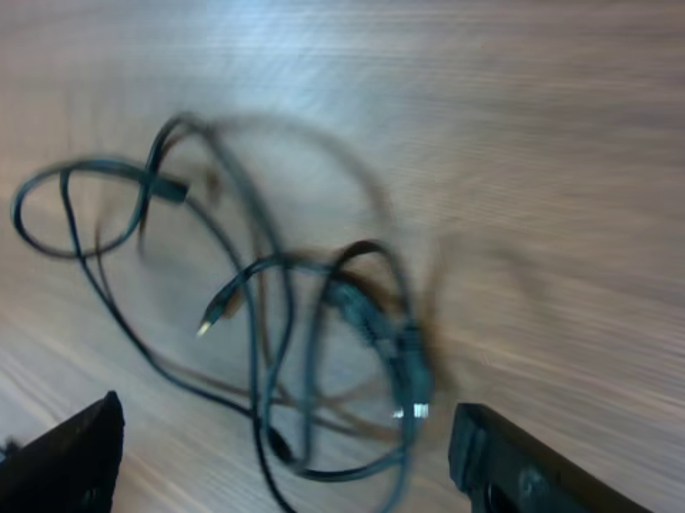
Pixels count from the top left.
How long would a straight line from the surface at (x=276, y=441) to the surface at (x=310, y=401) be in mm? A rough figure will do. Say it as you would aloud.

Fifty-one millimetres

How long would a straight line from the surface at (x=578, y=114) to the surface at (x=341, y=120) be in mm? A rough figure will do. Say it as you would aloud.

One hundred millimetres

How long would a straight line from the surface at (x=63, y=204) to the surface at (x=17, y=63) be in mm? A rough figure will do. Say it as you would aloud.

One hundred seventeen millimetres

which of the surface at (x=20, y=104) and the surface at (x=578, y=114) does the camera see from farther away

The surface at (x=20, y=104)

